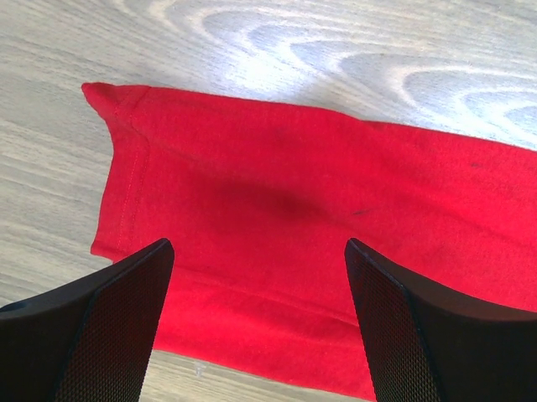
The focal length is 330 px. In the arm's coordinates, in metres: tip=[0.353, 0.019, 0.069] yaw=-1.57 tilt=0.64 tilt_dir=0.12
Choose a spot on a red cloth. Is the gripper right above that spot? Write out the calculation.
Red cloth: pixel (258, 188)
Spot straight below the gripper: (268, 215)
Offset right in the picture ≈ -0.006 m
Offset up in the picture ≈ 0.017 m
Picture right, in the arm's axes = (cos(yaw), sin(yaw)) = (cos(-1.57), sin(-1.57)) = (0.001, -1.000)
Picture up, in the arm's axes = (-sin(yaw), cos(yaw)) = (1.000, 0.001)
Move = offset right · picture right + offset up · picture up = -0.006 · (0.001, -1.000) + 0.017 · (1.000, 0.001) = (0.017, 0.006) m
Target = tip + move = (0.353, 0.019) + (0.017, 0.006) = (0.370, 0.025) m
Distance to move = √(0.017² + 0.006²) = 0.018 m
Lined up (within 0.02 m)? 0.018 < 0.02, so yes
